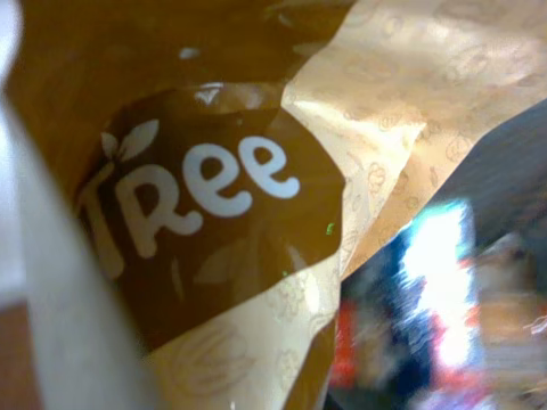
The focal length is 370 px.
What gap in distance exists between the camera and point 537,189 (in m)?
0.43

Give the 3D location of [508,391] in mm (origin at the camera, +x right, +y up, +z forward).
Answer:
(215, -171, 353)

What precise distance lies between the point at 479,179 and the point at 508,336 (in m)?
0.16

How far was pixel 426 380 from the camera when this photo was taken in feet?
1.15

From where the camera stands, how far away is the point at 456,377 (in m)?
0.35

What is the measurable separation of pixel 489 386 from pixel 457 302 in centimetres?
8.1

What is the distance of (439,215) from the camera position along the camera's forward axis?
1.262 ft

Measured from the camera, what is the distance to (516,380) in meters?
0.36

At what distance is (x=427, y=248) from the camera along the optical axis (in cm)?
37.2

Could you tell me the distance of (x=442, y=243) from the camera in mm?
374

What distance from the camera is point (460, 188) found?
0.39 meters

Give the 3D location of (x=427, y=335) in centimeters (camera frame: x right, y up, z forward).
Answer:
(14.5, -12.3, 35.9)

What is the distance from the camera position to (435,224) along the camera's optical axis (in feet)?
1.25

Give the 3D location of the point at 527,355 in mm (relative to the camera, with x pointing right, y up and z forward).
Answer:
(239, -143, 365)
